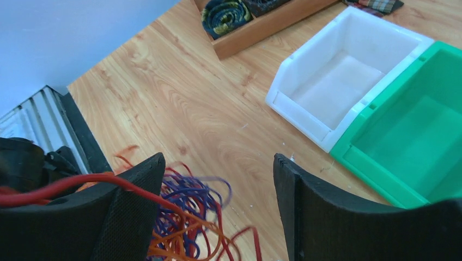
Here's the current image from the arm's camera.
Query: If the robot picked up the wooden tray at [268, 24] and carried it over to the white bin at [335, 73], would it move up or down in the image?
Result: down
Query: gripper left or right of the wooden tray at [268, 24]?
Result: left
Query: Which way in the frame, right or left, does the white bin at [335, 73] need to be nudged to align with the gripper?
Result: left
